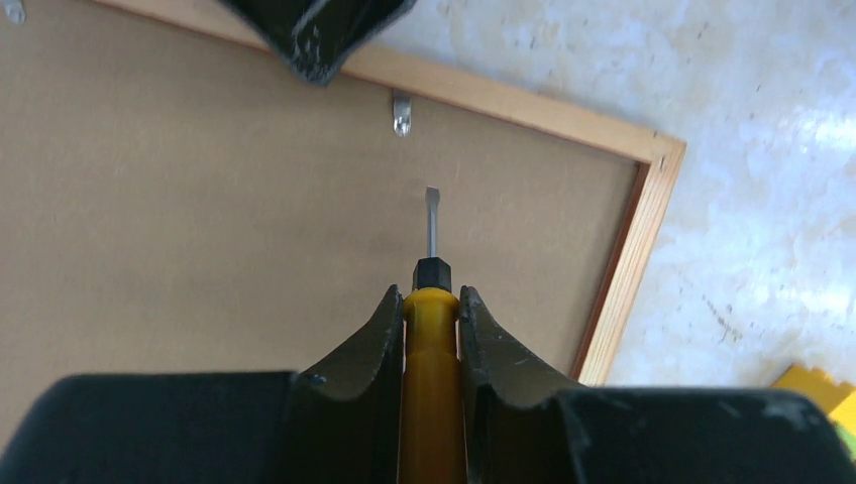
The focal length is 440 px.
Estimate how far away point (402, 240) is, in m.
0.21
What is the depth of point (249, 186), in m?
0.21
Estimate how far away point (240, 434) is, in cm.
3.2
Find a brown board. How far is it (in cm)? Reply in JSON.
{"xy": [212, 184], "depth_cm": 20.5}
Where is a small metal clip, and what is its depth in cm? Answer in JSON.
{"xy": [400, 98], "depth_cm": 20.3}
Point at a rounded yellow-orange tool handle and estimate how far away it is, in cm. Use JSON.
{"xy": [432, 403], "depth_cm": 10.2}
